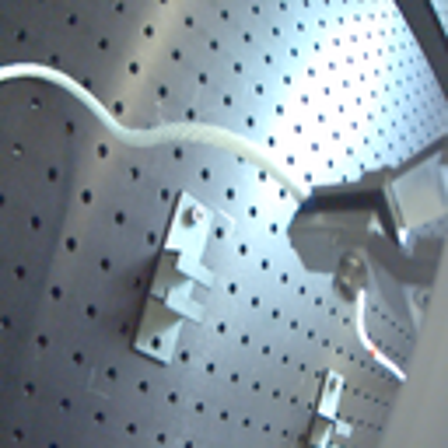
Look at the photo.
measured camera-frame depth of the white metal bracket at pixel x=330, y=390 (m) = 0.347
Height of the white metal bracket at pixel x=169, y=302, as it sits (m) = 0.029
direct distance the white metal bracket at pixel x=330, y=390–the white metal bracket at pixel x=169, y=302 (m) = 0.209
